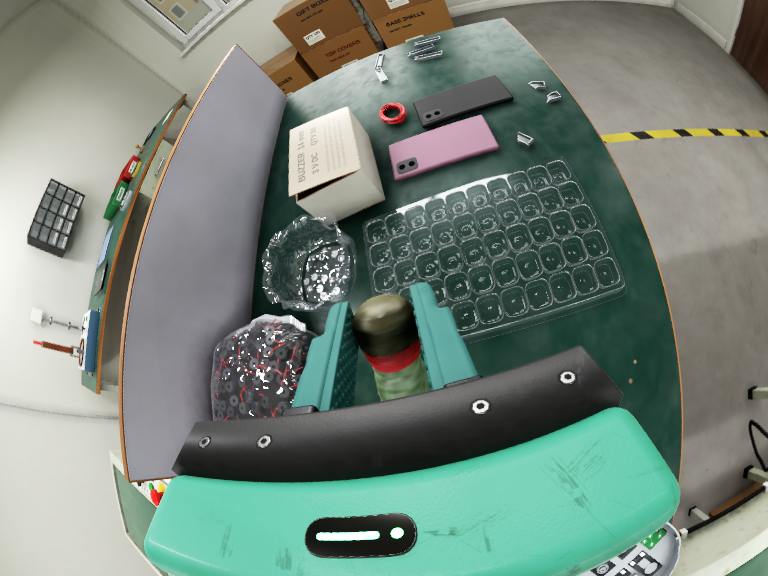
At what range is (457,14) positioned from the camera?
1.576m

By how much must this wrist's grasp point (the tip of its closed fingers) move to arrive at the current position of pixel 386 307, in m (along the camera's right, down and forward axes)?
(0.001, -0.002, -0.018)

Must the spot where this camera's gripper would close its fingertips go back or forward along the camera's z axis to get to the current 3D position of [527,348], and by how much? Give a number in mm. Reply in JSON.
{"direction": "forward", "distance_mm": 110}

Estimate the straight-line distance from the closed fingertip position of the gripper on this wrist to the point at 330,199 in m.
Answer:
0.250

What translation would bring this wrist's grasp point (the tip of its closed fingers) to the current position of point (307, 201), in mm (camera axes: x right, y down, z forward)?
(-97, -121, 199)

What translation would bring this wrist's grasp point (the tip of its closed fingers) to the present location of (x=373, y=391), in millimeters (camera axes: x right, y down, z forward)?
(-12, 106, 164)

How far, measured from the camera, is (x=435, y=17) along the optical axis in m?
1.326

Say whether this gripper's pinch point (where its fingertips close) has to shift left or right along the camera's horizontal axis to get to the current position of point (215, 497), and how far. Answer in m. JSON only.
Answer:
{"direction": "left", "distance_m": 0.036}

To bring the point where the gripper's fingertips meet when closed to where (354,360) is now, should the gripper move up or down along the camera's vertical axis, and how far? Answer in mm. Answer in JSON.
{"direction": "down", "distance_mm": 21}

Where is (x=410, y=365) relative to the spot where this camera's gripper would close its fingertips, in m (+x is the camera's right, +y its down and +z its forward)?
(0.014, 0.028, -0.009)

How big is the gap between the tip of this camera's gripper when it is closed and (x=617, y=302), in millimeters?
252

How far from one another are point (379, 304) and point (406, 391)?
1.99 inches

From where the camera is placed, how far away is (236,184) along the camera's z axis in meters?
0.439

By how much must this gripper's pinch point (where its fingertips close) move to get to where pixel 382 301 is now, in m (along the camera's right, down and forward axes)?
(0.000, -0.005, -0.012)

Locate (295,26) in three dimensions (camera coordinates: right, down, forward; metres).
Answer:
(-0.586, -1.733, 1.323)

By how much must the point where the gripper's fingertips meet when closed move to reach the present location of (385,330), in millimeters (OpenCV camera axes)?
(1, 8, -23)

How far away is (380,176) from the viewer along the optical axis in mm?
396

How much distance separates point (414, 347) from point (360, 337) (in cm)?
2.7

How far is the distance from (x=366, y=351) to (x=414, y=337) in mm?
24

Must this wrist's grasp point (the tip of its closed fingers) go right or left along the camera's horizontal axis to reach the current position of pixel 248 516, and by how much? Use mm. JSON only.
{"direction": "left", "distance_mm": 26}
